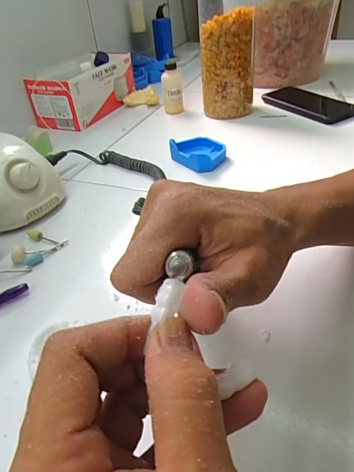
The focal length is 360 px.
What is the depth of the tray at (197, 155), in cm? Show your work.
Opposite edges: (170, 157), (226, 153)
True size ≈ 7.8 cm
Apparent size = √((226 − 170)² + (157 − 153)²) = 56 px
Distance from the camera = focal length × true size ÷ apparent size = 360 × 7.8 ÷ 56 = 50.1 cm
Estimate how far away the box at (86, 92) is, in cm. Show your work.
Opposite edges: (31, 108), (133, 74)
True size ≈ 21.0 cm
Apparent size = √((133 − 31)² + (108 − 74)²) = 108 px
Distance from the camera = focal length × true size ÷ apparent size = 360 × 21.0 ÷ 108 = 70.0 cm
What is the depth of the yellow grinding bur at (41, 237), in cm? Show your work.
Opposite edges: (26, 231), (59, 243)
True size ≈ 3.8 cm
Apparent size = √((59 − 26)² + (243 − 231)²) = 35 px
Distance from the camera = focal length × true size ÷ apparent size = 360 × 3.8 ÷ 35 = 39.1 cm
